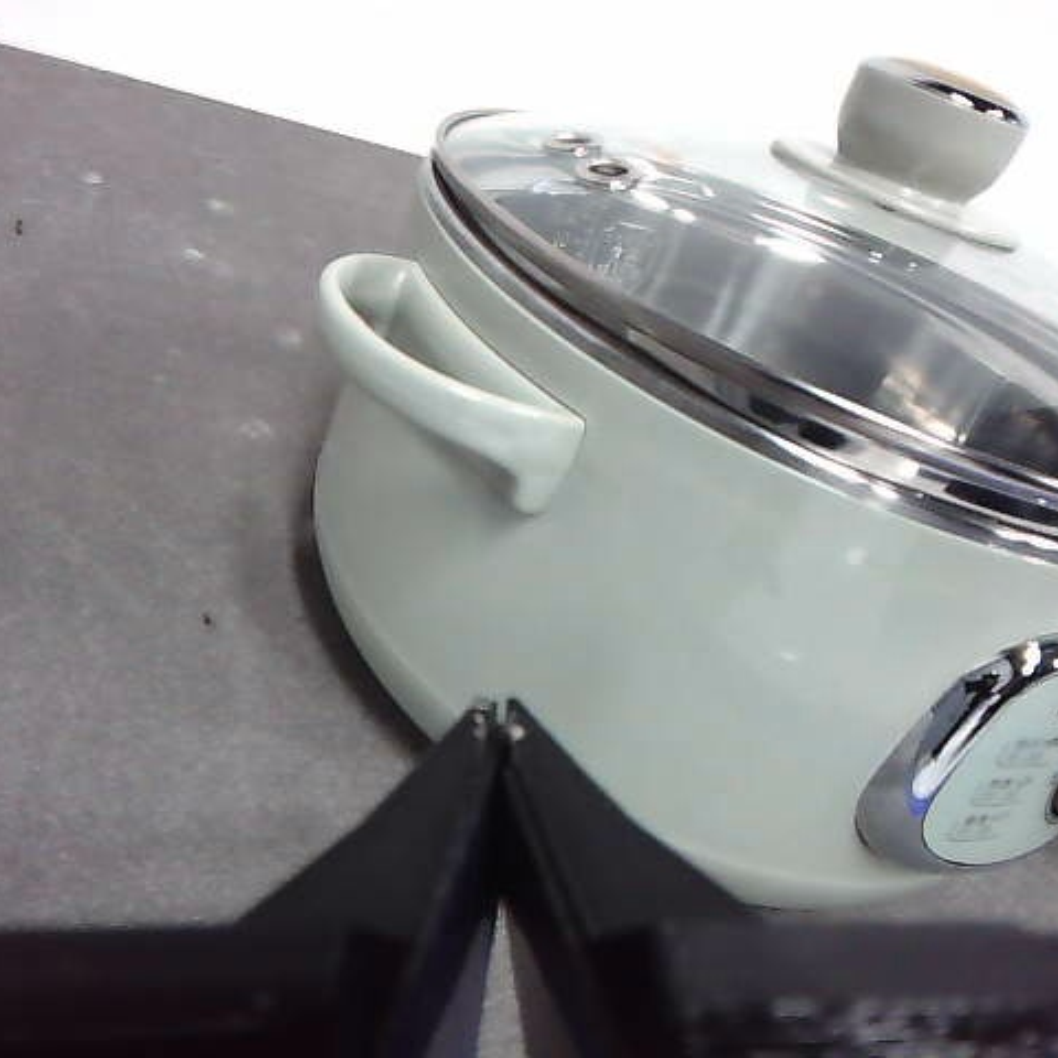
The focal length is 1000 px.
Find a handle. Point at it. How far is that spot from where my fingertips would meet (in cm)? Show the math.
Where the fingertips would meet: pixel (496, 732), depth ≈ 13.3 cm
Handle: pixel (395, 296), depth ≈ 24.0 cm
Forward = object depth - fingertip depth = 24.0 - 13.3 = 10.7 cm
Right of the fingertips ≈ -2.4 cm
Down from the fingertips ≈ -8.3 cm
Total distance = √(forward² + right² + down²) = √(10.7² + (-2.4)² + (-8.3)²) = 13.8 cm
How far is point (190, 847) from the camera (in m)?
0.235
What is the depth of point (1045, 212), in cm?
98.5
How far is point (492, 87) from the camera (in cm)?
76.8
